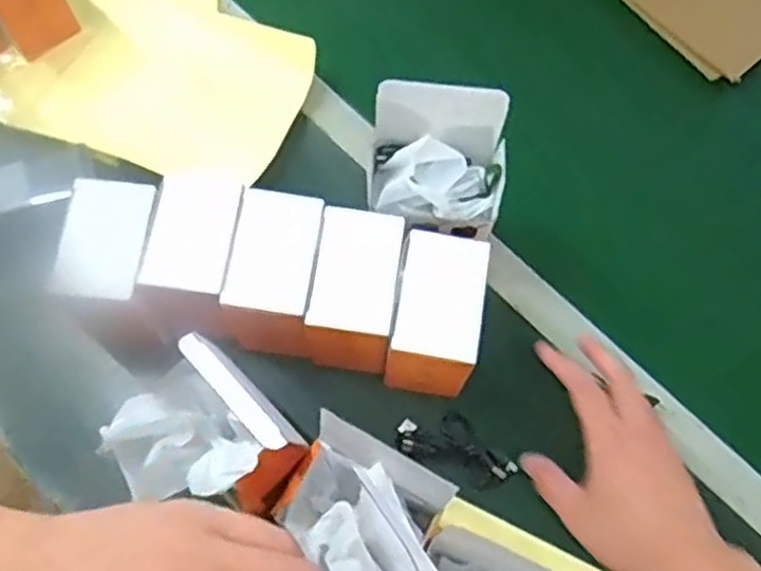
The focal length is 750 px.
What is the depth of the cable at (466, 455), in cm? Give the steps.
Edges: (403, 419), (517, 473)
Real span ≈ 10.5 cm
Span in the image = √((517 − 403)² + (473 − 419)²) = 126 px
Depth = focal length × real span ÷ span in the image = 750 × 10.5 ÷ 126 = 62.5 cm
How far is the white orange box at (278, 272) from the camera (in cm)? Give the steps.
Edges: (280, 192), (258, 351)
Real span ≈ 13.1 cm
Span in the image = √((280 − 258)² + (351 − 192)²) = 161 px
Depth = focal length × real span ÷ span in the image = 750 × 13.1 ÷ 161 = 61.0 cm
